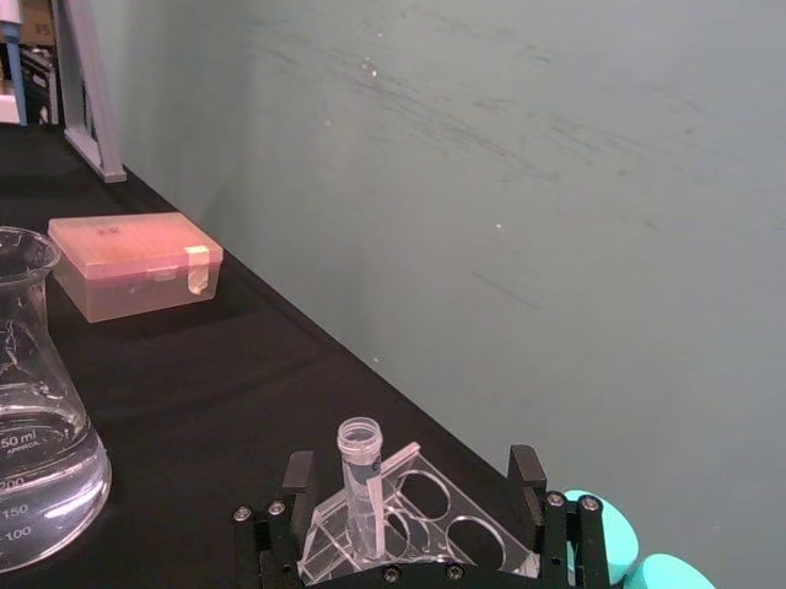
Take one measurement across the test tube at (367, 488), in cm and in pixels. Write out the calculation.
True span ≈ 1.5 cm
Opposite edges: (345, 488), (381, 488)
Span in pixels = 381 − 345 = 36 px
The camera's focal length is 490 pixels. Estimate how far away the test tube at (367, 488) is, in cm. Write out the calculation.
Distance from the camera = focal length × true span ÷ span in pixels = 490 × 1.5 ÷ 36 = 20.4 cm
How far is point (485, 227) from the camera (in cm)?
73.4
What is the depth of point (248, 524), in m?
0.127
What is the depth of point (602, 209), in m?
0.622
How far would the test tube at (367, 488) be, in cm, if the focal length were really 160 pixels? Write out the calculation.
Distance from the camera = focal length × true span ÷ span in pixels = 160 × 1.5 ÷ 36 = 6.7 cm
